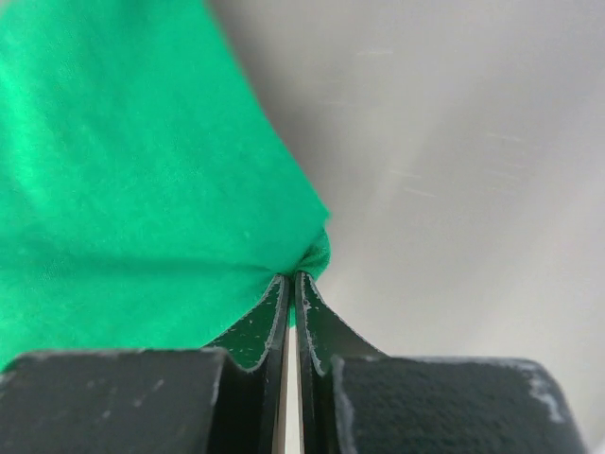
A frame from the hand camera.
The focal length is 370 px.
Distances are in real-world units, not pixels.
The spot at pixel <80, 222> and the spot at pixel <292, 221> are 3.7 inches apart.
The distance between the lens and the spot at pixel <529, 247> is 8.2 inches.
In this image, the depth of the spot at pixel <292, 221> is roughly 6.8 inches.
The depth of the spot at pixel <542, 148> is 7.5 inches.
The picture puts the spot at pixel <51, 115> at a depth of 5.9 inches.
The vector from the spot at pixel <51, 115> to the spot at pixel <542, 148> has a length of 9.1 inches.
The estimated distance from the spot at pixel <529, 247> to the spot at pixel <225, 403> is 8.8 inches.
